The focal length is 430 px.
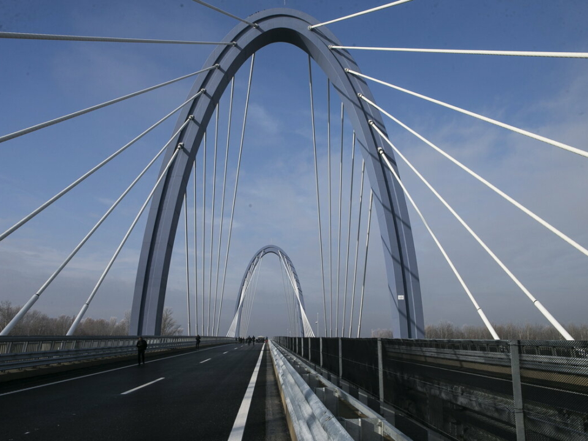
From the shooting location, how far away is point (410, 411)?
4.51 metres

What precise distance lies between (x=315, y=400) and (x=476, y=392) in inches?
58.6

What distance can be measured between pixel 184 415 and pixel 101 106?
418 inches

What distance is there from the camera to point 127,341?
20359mm

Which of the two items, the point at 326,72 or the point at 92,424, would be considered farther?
the point at 326,72

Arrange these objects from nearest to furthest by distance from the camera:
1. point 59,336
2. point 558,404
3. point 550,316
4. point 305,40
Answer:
point 558,404
point 550,316
point 59,336
point 305,40

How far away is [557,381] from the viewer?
8.67 ft

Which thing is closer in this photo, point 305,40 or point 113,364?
point 113,364

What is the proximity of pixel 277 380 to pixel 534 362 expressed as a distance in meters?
9.98

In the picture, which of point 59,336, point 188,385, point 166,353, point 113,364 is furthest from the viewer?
point 166,353

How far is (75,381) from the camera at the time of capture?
36.7ft

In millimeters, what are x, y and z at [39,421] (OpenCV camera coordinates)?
(-3667, 2890, 6230)

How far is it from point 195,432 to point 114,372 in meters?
9.67

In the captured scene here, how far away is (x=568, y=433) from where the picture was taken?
2.46 m

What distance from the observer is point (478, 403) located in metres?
3.27

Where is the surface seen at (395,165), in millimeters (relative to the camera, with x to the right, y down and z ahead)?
(4733, -2559, 20188)

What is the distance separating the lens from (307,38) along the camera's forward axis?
22.1 metres

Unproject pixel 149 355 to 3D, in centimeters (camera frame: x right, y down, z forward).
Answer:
(-770, 721, 2309)

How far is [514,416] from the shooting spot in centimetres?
288

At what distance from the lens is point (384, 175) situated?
794 inches

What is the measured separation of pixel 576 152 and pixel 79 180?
1272 centimetres

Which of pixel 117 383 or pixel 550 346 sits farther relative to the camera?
pixel 117 383

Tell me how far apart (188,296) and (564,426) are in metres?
27.1
